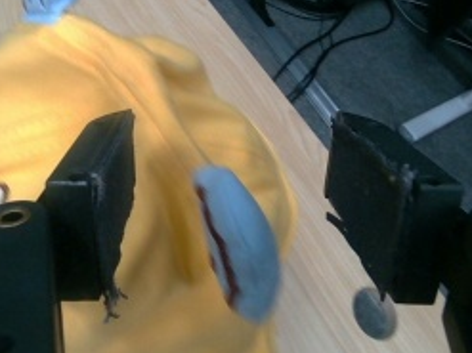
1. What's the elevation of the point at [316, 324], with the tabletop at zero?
0 mm
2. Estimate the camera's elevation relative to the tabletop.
399 mm
